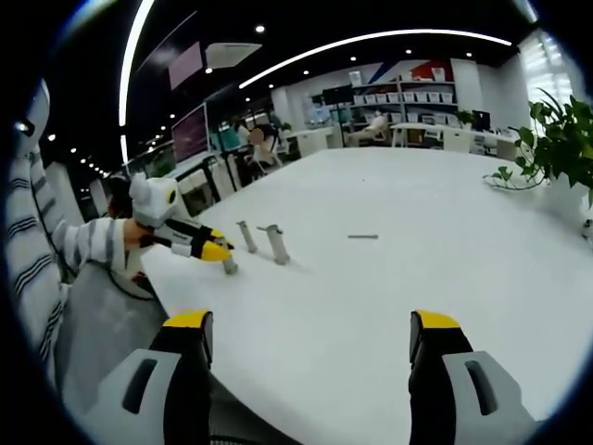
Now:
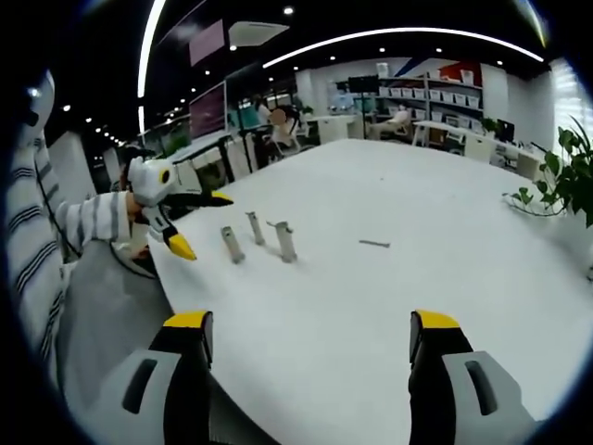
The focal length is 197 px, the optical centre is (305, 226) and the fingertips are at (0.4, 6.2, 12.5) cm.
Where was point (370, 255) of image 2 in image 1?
[360, 251]
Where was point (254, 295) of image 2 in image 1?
[251, 298]
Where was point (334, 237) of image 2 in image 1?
[324, 237]
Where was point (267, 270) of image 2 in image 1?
[261, 274]
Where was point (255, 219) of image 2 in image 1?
[245, 227]
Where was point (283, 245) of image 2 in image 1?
[276, 248]
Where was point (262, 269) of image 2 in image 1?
[257, 274]
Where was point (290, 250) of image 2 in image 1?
[282, 253]
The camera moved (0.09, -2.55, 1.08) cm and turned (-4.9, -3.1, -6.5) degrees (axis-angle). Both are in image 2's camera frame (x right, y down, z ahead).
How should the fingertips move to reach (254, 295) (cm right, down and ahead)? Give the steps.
Same point in image 1: (251, 298)
Lens distortion: small
Corrected for the turn = (251, 298) rotated by (4.9, 3.1, 6.5) degrees = (257, 273)
Disparity in y = 273 - 295 = -22 px
Pixels from centre = 273 - 226 = 47 px
Depth = (focal length * move down - pixels from centre * move ahead) / disparity = (197 * (-2.55) - 47 * 1.08) / (-22) = (-502.35 - 50.76) / (-22) = -553.11 / (-22) = 25.1 cm
Right of the camera: about -7.1 cm
Down from the camera: about 9.3 cm
Offset = (right, down, depth) - fingertips = (-7.1, 9.3, 25.1) - (0.4, 6.2, 12.5) = (-7.5, 3.1, 12.6) cm
Between the fingers? no
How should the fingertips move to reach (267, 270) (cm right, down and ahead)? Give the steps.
Same point in image 1: (261, 274)
Lens distortion: small
Corrected for the turn = (261, 274) rotated by (4.9, 3.1, 6.5) degrees = (269, 252)
Disparity in y = 252 - 270 = -18 px
Pixels from centre = 252 - 226 = 26 px
Depth = (focal length * move down - pixels from centre * move ahead) / disparity = (197 * (-2.55) - 26 * 1.08) / (-18) = (-502.35 - 28.08) / (-18) = -530.43 / (-18) = 29.5 cm
Right of the camera: about -6.0 cm
Down from the camera: about 6.7 cm
Offset = (right, down, depth) - fingertips = (-6.0, 6.7, 29.5) - (0.4, 6.2, 12.5) = (-6.4, 0.5, 17.0) cm
Between the fingers? no
